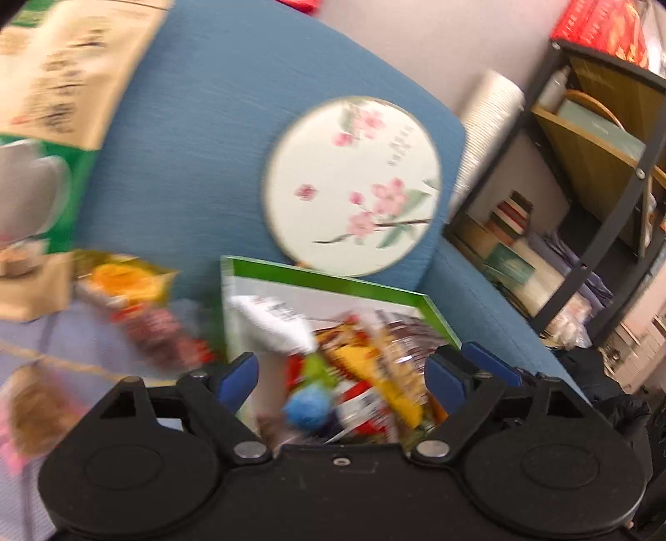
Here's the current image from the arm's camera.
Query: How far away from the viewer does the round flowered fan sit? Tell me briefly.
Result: 0.316 m, roughly.
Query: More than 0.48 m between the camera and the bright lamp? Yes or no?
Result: I can't see the bright lamp here.
